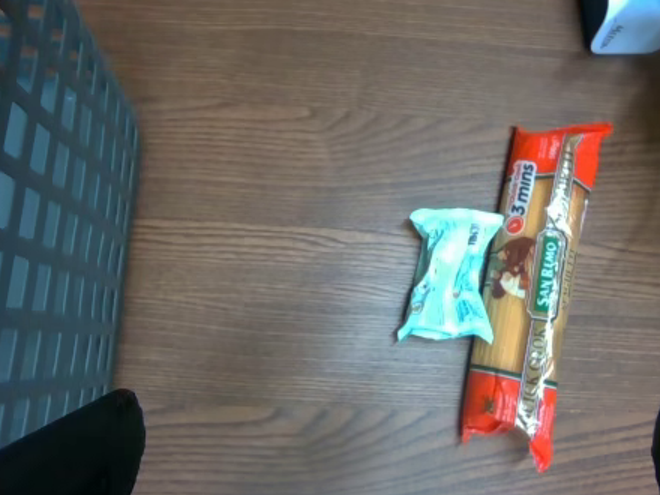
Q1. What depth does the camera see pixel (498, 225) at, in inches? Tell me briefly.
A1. From where the picture was taken, pixel (498, 225) is about 17.0 inches away.

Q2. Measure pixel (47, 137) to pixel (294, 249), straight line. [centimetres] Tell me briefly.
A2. Going straight from pixel (47, 137) to pixel (294, 249) covers 21.5 centimetres.

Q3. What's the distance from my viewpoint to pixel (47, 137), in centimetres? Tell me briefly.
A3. From where the picture was taken, pixel (47, 137) is about 30.5 centimetres away.

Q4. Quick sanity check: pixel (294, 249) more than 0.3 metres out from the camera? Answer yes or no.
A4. yes

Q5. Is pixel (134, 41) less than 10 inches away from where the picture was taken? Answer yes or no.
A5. no

